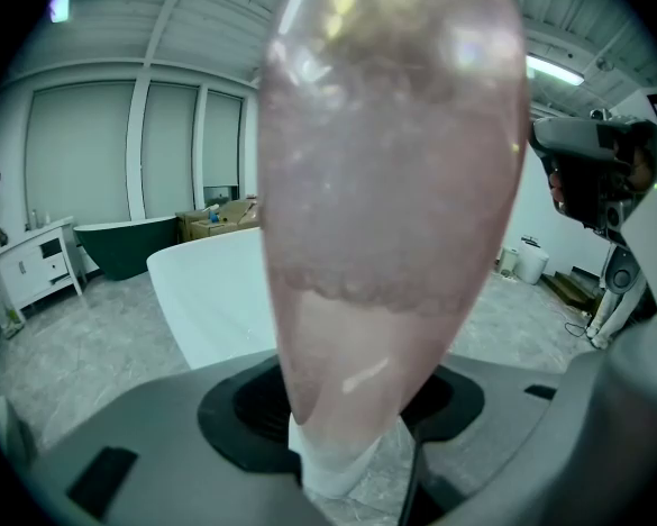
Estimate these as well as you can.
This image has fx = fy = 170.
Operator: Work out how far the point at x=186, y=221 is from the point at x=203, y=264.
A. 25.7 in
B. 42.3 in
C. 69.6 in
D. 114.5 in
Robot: C.
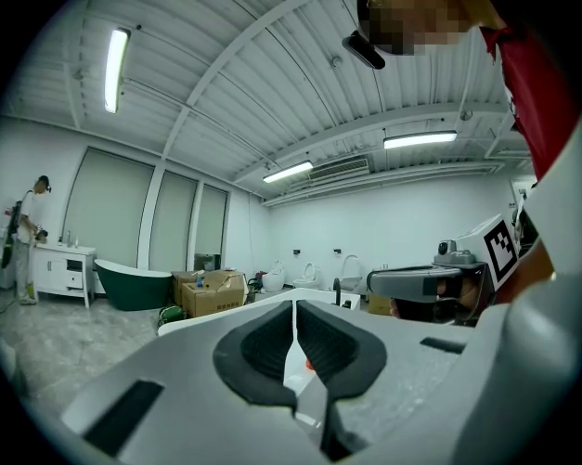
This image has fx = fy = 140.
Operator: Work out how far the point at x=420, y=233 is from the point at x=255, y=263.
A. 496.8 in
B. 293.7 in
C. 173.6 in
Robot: C.
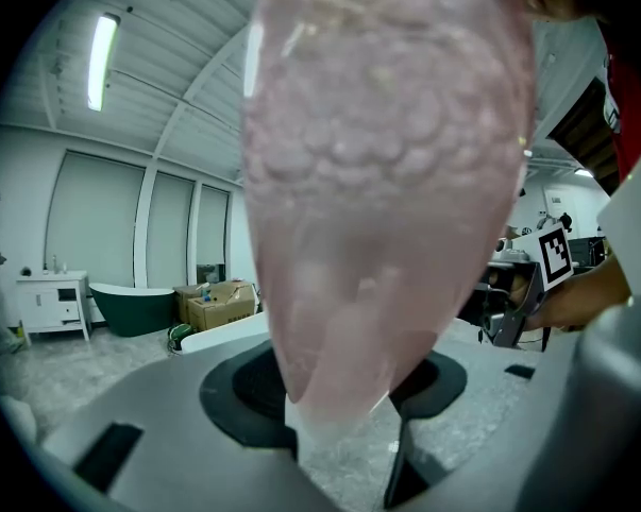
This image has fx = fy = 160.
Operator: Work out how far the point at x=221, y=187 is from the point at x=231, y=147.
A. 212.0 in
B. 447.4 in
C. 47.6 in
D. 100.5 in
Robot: C.
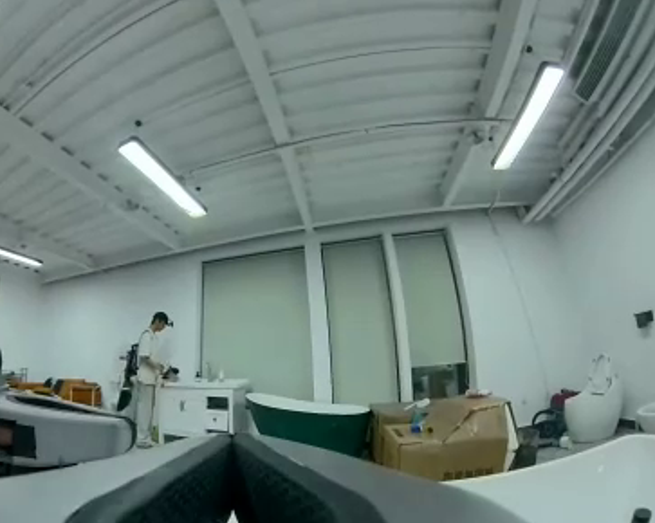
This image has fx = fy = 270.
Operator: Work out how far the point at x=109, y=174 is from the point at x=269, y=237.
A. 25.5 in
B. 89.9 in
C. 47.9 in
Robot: B.
